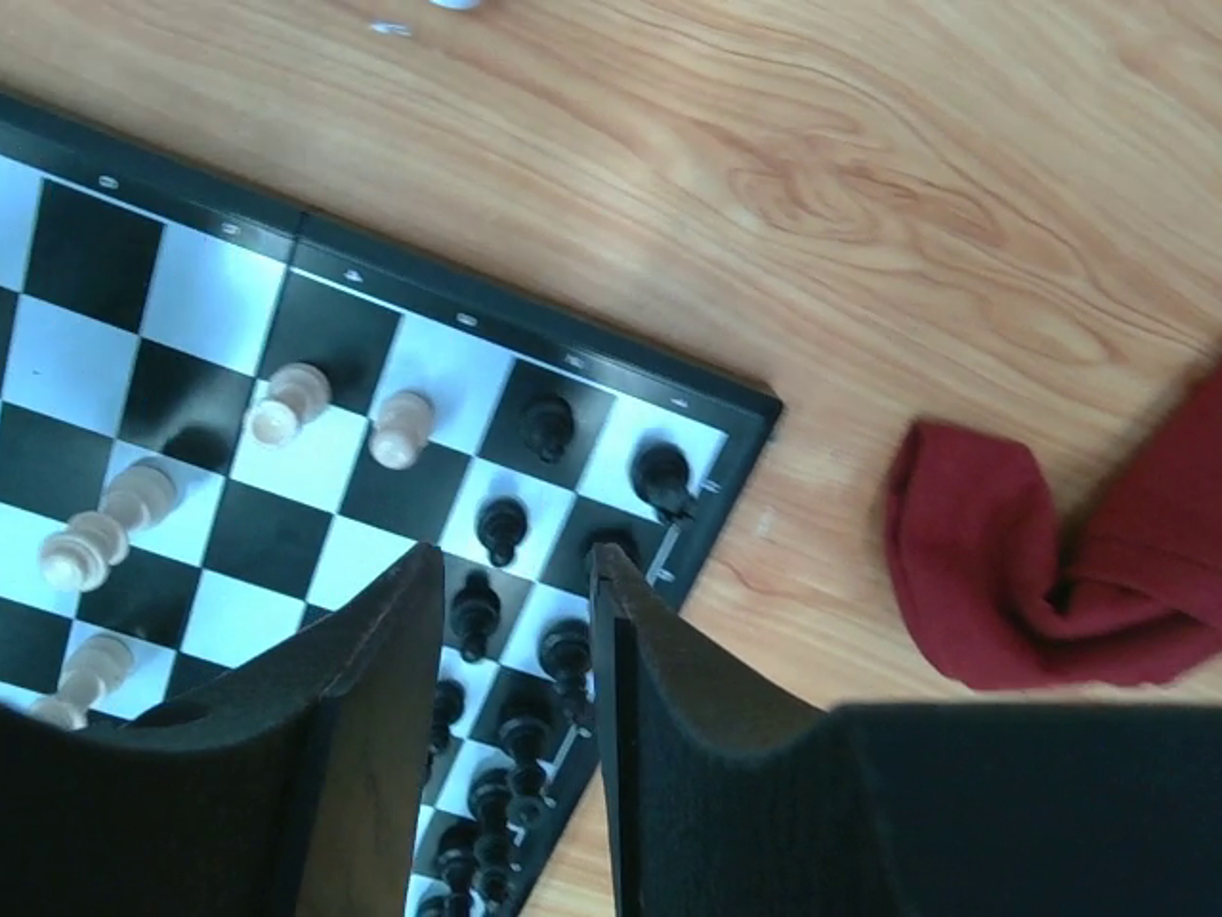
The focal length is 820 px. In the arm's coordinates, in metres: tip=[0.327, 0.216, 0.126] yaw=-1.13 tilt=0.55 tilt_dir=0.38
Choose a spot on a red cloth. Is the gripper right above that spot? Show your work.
Red cloth: at (1215, 558)
Where the gripper would land: (517, 430)
Error right in the picture ≈ 0.190 m
Error up in the picture ≈ -0.032 m
Picture right, in the arm's axes = (cos(yaw), sin(yaw)) = (cos(-1.13), sin(-1.13)) = (0.427, -0.904)
Picture up, in the arm's axes = (-sin(yaw), cos(yaw)) = (0.904, 0.427)
Move = error right × picture right + error up × picture up = 0.190 × (0.427, -0.904) + (-0.032) × (0.904, 0.427) = (0.052, -0.185) m
Goal = tip + move = (0.327, 0.216) + (0.052, -0.185) = (0.379, 0.031) m
Distance to move = √(0.052² + (-0.185)²) = 0.192 m
Lined up (within 0.02 m)? 0.192 ≥ 0.02, so no
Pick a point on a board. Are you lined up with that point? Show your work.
Board: at (35, 300)
Where the gripper would land: (517, 430)
Error right in the picture ≈ -0.127 m
Error up in the picture ≈ 0.036 m
Picture right, in the arm's axes = (cos(yaw), sin(yaw)) = (cos(-1.13), sin(-1.13)) = (0.427, -0.904)
Picture up, in the arm's axes = (-sin(yaw), cos(yaw)) = (0.904, 0.427)
Move = error right × picture right + error up × picture up = -0.127 × (0.427, -0.904) + 0.036 × (0.904, 0.427) = (-0.022, 0.130) m
Goal = tip + move = (0.327, 0.216) + (-0.022, 0.130) = (0.305, 0.346) m
Distance to move = √((-0.022)² + 0.130²) = 0.132 m
Lined up (within 0.02 m)? 0.132 ≥ 0.02, so no
